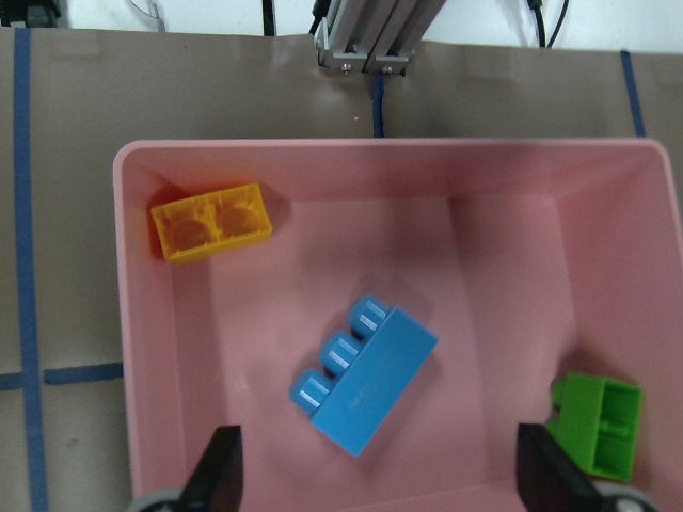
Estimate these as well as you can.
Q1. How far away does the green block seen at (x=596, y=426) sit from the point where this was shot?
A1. Approx. 33.0cm

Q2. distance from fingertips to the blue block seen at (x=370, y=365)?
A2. Approx. 16.3cm

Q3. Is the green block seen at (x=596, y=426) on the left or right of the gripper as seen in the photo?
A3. Right

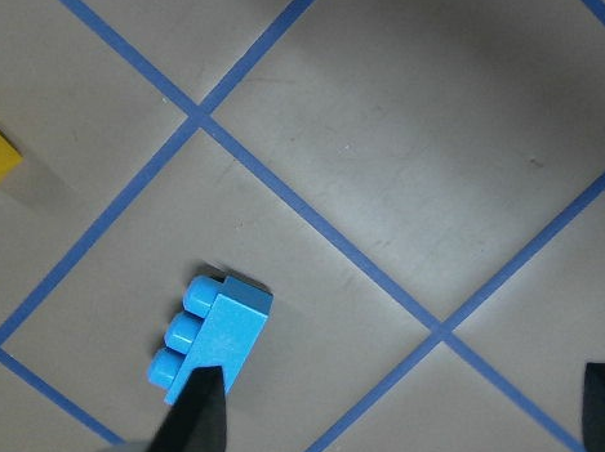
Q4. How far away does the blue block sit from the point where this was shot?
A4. Approx. 40.4cm

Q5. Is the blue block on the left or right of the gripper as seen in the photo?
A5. Left

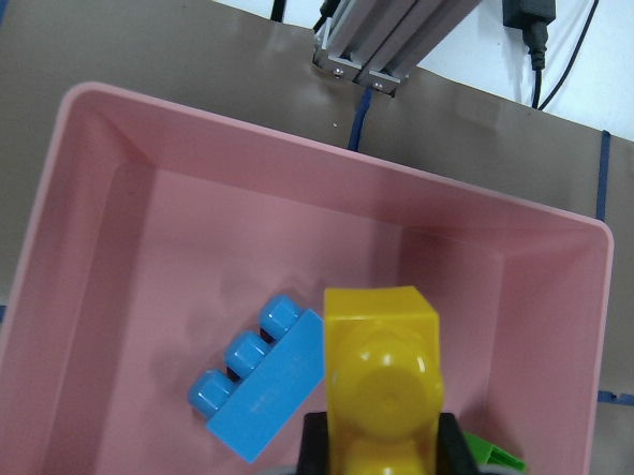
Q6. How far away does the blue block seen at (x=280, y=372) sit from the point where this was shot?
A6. Approx. 31.6cm

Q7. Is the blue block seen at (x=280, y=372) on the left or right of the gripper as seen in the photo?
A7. Left

